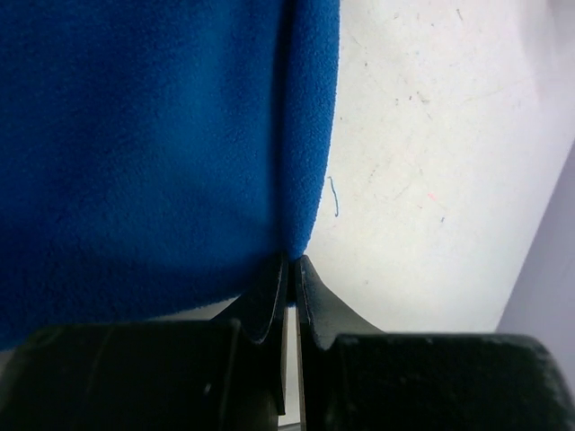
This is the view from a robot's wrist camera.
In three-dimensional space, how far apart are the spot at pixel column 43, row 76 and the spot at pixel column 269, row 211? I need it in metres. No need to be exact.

0.08 meters or so.

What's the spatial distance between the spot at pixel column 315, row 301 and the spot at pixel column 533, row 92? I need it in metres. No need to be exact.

~0.37 meters

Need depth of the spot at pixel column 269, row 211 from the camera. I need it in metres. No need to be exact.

0.14 meters, roughly.

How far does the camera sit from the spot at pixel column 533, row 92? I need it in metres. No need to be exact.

Roughly 0.34 meters from the viewpoint.

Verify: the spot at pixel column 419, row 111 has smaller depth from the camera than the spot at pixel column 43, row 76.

no

